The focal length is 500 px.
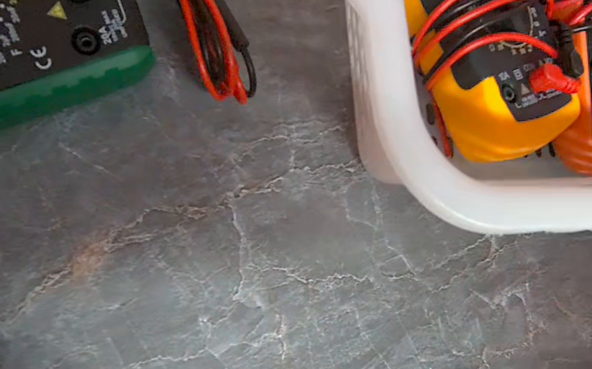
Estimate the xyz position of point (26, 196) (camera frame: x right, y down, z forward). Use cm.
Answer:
(-10.5, 0.6, 20.9)

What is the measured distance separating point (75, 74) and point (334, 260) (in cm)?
12.8

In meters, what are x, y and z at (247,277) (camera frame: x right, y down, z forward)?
(-0.021, 0.040, 0.225)

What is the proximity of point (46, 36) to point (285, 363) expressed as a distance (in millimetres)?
153

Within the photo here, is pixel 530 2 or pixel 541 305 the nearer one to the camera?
pixel 530 2

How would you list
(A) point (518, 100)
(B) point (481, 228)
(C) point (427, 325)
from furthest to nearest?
1. (C) point (427, 325)
2. (A) point (518, 100)
3. (B) point (481, 228)

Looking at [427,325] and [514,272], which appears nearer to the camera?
[427,325]

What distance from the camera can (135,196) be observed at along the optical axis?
220 millimetres

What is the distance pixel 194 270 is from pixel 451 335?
0.130 meters

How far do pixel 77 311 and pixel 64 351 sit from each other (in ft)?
0.049

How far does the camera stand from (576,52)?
22.8cm

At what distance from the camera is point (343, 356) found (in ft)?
0.751

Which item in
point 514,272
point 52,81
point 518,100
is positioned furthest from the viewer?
point 514,272

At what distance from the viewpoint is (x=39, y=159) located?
0.214m

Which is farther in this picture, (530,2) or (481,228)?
(530,2)

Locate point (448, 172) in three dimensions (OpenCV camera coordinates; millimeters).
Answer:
(43, -2, 141)

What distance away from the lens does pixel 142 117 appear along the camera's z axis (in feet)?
0.748

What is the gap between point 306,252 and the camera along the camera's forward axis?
23.5cm

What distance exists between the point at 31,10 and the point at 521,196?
7.10 inches

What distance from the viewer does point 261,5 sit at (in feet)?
0.833

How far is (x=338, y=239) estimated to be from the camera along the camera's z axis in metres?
0.240

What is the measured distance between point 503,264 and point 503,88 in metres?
0.093

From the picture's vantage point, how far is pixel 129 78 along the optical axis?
21.7 centimetres
